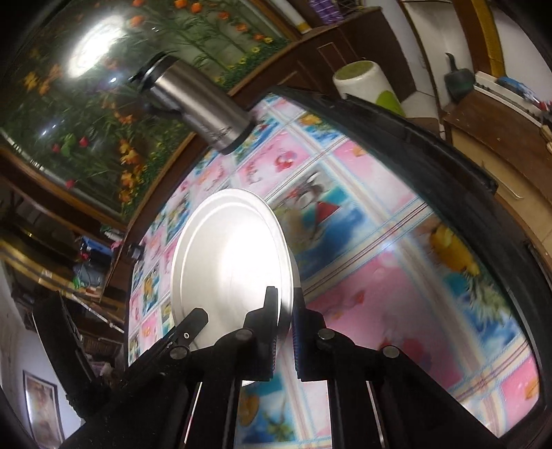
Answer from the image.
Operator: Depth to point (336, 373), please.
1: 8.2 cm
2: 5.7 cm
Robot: 2: 5.7 cm
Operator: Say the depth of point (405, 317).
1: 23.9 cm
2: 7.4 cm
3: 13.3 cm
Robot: 3: 13.3 cm
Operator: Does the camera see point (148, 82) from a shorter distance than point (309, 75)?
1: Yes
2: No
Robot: 1: Yes
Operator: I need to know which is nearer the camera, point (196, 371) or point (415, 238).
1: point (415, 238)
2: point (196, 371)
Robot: 2: point (196, 371)
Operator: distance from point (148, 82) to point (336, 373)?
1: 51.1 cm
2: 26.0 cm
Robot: 1: 51.1 cm
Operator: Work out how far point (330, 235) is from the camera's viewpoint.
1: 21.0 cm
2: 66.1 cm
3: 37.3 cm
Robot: 1: 21.0 cm
